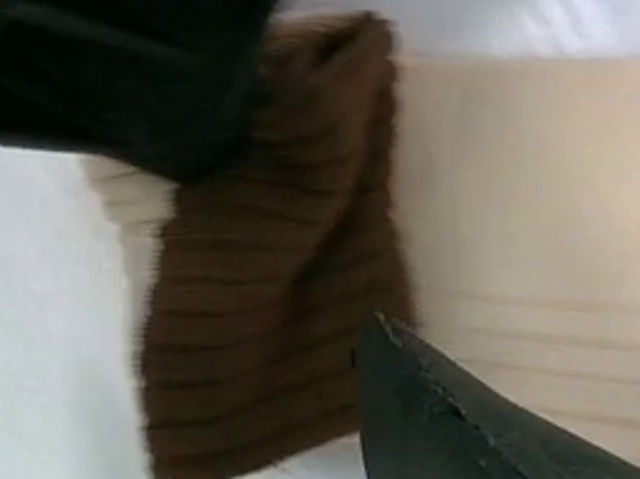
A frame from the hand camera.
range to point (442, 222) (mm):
199
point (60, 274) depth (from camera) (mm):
214
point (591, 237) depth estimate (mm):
194
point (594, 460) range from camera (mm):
94
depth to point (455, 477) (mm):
97
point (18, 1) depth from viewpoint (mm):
99
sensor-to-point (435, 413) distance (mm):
106
